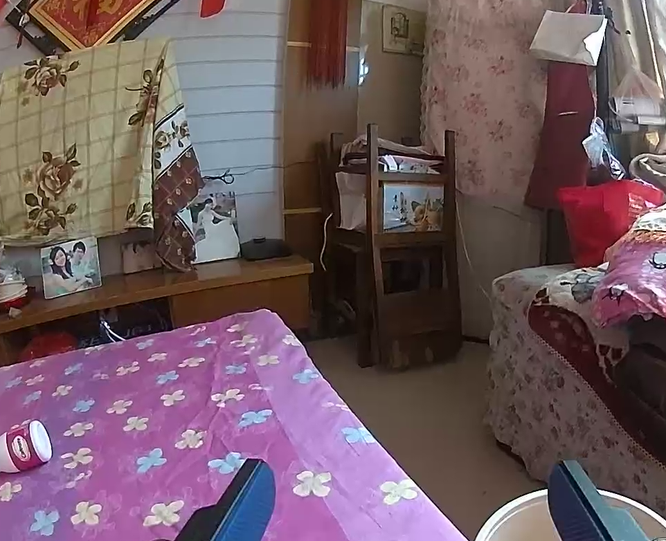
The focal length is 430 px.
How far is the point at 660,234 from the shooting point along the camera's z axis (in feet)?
2.038

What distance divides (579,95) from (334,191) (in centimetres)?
106.2

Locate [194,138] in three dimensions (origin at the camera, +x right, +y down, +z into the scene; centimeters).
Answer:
(-59.2, -56.7, 167.2)

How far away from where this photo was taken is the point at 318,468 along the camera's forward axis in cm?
38.5

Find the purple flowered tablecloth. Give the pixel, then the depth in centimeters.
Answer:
[202, 432], 45.7 centimeters

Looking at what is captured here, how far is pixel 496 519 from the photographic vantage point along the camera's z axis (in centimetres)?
38.0

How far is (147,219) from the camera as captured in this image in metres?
1.424

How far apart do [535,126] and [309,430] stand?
158.7cm

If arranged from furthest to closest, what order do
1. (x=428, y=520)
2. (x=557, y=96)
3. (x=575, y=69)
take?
(x=557, y=96) → (x=575, y=69) → (x=428, y=520)

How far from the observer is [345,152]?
1.694 metres

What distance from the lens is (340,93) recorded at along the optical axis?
1.864m

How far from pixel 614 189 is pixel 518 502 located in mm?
875

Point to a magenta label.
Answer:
(13, 447)

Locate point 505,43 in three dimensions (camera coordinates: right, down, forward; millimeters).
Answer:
(656, -998, 1510)

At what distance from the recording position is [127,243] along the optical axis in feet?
5.348

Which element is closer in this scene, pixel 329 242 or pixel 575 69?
pixel 575 69

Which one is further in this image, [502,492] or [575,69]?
[575,69]

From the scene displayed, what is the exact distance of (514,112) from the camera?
156.9cm

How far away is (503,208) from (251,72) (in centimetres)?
122.3
